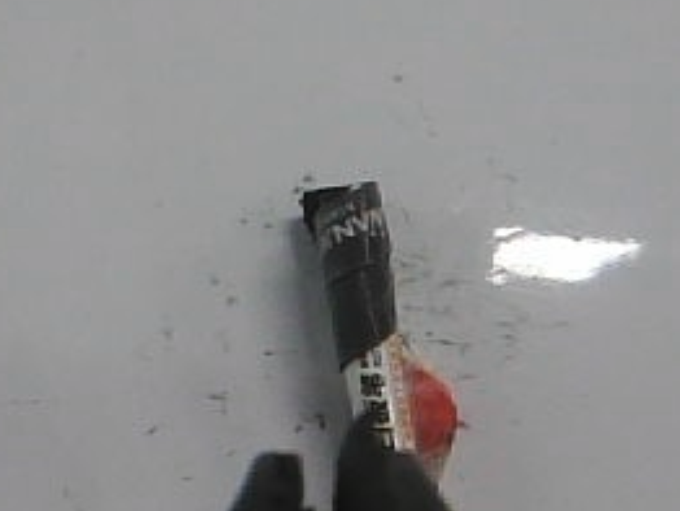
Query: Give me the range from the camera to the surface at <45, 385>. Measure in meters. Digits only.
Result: 0.367
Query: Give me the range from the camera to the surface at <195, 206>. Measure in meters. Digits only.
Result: 0.367
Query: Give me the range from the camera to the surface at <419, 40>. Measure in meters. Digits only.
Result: 0.366
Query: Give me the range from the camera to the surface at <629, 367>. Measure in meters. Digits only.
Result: 0.359
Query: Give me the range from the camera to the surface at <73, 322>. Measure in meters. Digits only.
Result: 0.367
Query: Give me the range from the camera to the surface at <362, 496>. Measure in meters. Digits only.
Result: 0.114
